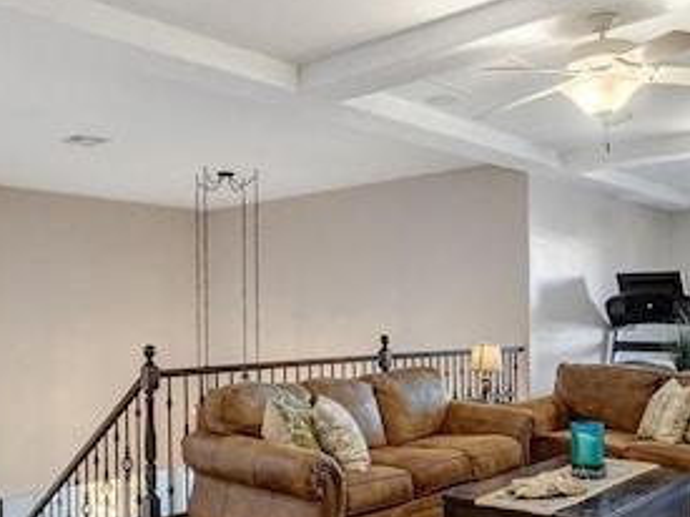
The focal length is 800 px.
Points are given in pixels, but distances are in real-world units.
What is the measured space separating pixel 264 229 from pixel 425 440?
16.0ft

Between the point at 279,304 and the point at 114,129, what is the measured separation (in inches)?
153

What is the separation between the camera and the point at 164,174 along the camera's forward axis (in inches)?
302

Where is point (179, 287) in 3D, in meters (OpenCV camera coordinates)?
(-2.08, 0.37, 9.82)

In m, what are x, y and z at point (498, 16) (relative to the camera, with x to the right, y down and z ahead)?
(0.69, -1.10, 3.80)

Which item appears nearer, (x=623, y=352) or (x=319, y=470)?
(x=319, y=470)

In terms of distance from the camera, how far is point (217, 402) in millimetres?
4353

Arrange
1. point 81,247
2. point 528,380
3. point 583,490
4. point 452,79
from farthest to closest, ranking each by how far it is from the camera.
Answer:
point 81,247 → point 528,380 → point 452,79 → point 583,490

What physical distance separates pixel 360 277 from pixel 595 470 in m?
4.78

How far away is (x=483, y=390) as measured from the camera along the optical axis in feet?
21.8

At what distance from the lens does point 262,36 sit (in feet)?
13.6

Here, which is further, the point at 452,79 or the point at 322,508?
the point at 452,79

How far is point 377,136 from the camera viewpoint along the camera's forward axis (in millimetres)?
6093

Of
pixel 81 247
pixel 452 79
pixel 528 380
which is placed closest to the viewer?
pixel 452 79

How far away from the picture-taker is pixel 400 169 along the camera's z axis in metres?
7.77

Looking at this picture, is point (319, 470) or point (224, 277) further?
point (224, 277)

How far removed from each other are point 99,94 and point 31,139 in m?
1.49

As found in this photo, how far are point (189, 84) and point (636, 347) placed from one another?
5834 millimetres

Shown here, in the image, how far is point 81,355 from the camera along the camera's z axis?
28.6ft

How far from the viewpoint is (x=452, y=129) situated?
5.92 m

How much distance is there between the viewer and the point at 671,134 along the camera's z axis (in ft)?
22.2

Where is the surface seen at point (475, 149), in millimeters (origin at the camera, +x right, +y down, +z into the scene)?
(995, -827, 6329)

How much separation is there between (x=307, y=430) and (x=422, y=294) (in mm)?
4052
